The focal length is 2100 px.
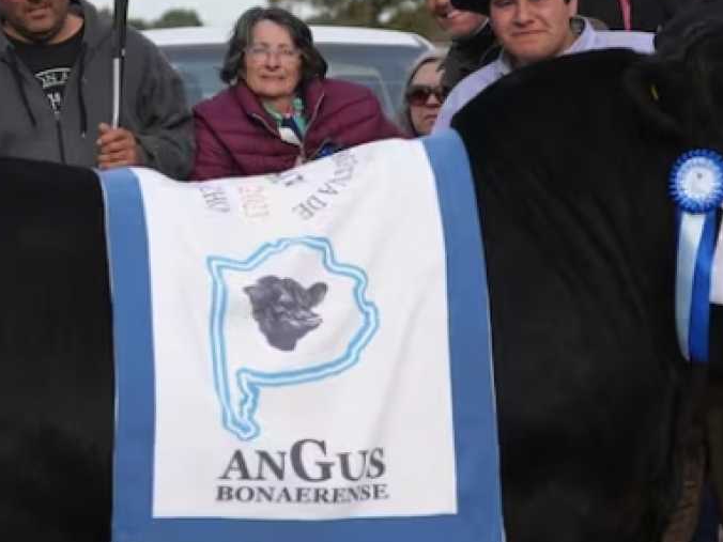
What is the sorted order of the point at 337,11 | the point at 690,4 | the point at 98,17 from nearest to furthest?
the point at 690,4 < the point at 98,17 < the point at 337,11

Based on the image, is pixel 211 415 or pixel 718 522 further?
pixel 718 522

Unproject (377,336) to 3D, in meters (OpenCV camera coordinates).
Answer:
(0.03, 0.13, 4.32)

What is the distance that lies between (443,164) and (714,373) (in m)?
1.49

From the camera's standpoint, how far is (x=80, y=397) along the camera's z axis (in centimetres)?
421

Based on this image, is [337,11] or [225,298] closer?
[225,298]

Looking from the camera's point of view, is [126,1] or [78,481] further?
[126,1]

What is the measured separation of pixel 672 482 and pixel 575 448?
0.34 m

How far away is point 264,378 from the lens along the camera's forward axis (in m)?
4.28

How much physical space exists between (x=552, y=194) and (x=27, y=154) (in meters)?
2.39

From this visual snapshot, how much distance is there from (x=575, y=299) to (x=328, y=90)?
2495 mm

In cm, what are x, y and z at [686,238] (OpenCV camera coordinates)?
(71, -7, 459)

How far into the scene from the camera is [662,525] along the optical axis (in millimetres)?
4691

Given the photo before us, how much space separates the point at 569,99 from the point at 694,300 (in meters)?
0.53

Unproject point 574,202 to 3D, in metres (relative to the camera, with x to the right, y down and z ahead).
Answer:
(0.47, -0.15, 4.61)

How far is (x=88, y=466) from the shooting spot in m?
4.21

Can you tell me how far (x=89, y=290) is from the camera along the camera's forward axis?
168 inches

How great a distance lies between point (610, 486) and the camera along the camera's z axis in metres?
4.52

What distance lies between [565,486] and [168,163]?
2498mm

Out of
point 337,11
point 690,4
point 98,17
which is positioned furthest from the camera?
point 337,11

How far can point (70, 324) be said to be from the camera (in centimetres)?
424

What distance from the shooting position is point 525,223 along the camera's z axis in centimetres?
456

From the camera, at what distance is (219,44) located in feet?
33.5
